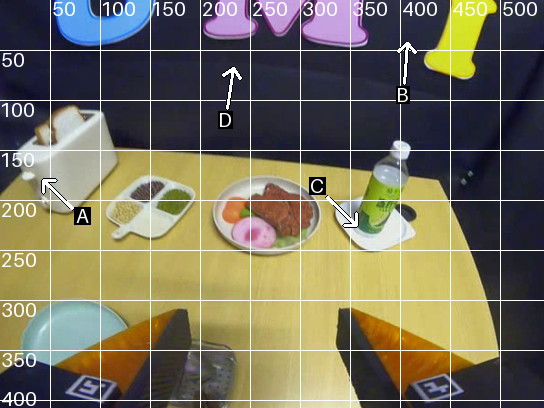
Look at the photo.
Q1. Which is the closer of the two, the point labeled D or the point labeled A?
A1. the point labeled A

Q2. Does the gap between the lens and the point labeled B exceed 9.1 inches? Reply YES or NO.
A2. YES

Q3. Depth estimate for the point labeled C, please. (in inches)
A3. 22.0 inches

